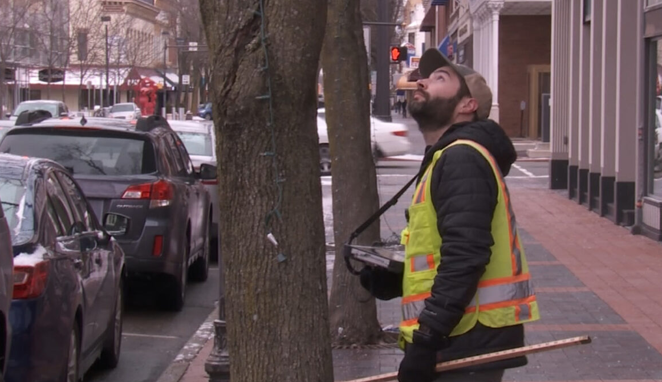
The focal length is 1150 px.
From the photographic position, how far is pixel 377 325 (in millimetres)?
8170

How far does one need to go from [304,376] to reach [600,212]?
1402cm

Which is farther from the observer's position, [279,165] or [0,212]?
[0,212]

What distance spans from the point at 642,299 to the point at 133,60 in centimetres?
5664

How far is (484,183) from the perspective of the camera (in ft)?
11.9

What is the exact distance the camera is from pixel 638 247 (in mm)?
13427

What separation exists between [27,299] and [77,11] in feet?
193

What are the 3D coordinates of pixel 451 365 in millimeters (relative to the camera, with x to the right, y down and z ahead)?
(386, 556, 3665)

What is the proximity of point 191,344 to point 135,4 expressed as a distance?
6868 centimetres

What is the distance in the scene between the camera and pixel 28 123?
11053 millimetres

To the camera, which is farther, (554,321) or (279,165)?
(554,321)

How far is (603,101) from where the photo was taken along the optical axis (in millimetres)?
16520

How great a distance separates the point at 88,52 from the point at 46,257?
56.1m

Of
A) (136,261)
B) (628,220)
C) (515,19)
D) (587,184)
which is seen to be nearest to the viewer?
(136,261)

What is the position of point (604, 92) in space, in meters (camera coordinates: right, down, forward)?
(3.88, -1.39, 16.43)

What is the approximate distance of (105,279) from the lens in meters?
7.57

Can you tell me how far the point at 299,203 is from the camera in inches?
132

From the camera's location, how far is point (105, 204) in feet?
32.5

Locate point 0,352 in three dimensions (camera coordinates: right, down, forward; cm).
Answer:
(-147, 72, 504)

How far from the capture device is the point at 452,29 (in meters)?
53.7

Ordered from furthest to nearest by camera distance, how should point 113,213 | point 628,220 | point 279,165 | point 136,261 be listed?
point 628,220, point 136,261, point 113,213, point 279,165

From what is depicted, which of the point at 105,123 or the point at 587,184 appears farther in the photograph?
the point at 587,184

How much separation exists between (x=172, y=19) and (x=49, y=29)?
27.0 feet
